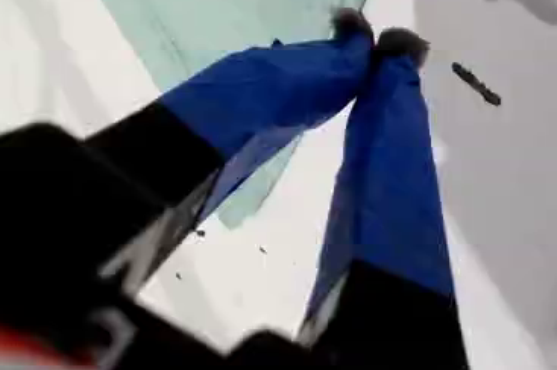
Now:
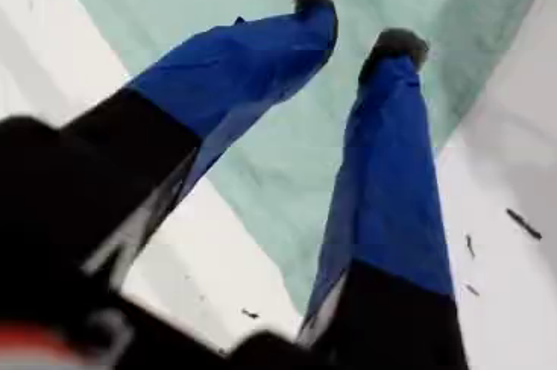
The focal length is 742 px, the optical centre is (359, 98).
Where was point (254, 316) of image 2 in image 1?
[213, 242]
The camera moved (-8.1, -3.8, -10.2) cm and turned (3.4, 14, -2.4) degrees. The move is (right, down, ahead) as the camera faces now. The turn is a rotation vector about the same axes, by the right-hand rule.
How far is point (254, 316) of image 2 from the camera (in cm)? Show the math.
Same point in image 1: (213, 242)
Lens distortion: small
With the camera's turn undone = (213, 242) rotated by (-3.4, -14, 2.4) degrees = (0, 292)
Parallax in x = 0 - 254 = -254 px
Pixels from centre = 0 - 359 = -359 px
Depth = (focal length × move right - pixels from centre × move ahead) / parallax = (742 × (-8.1) - (-359) × (-10.2)) / (-254) = (-6010.2 - 3661.8) / (-254) = -9672 / (-254) = 38.1 cm
